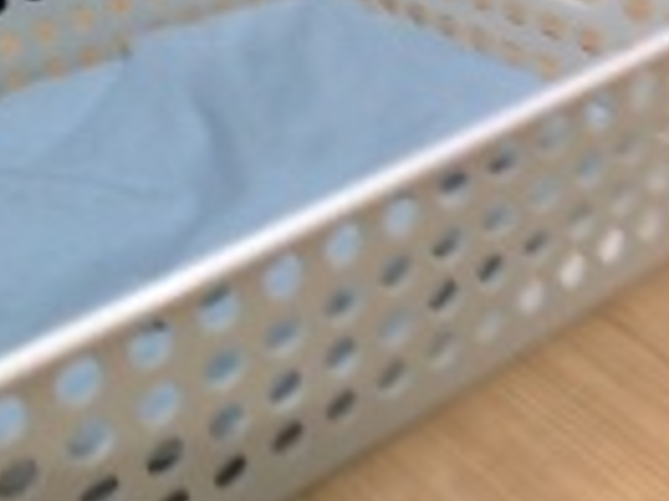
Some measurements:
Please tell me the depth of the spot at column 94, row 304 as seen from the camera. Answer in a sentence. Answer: That's 26.5 cm.
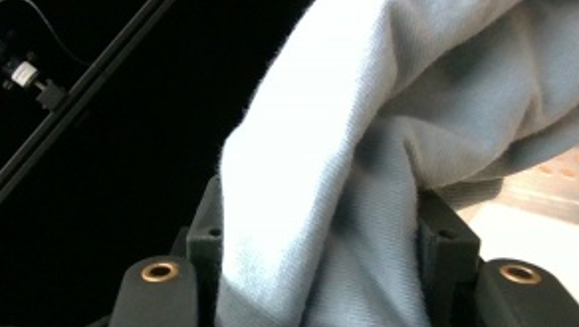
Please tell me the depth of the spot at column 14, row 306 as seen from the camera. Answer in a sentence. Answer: That's 80.8 cm.
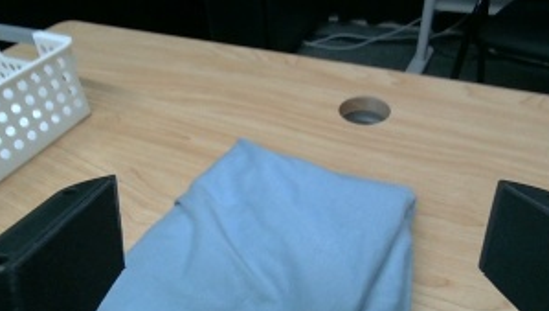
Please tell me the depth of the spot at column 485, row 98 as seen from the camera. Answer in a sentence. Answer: That's 40.4 cm.
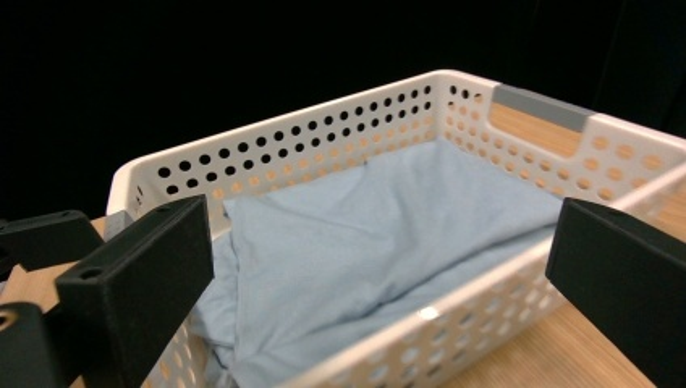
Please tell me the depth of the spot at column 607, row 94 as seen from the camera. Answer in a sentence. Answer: That's 116.4 cm.
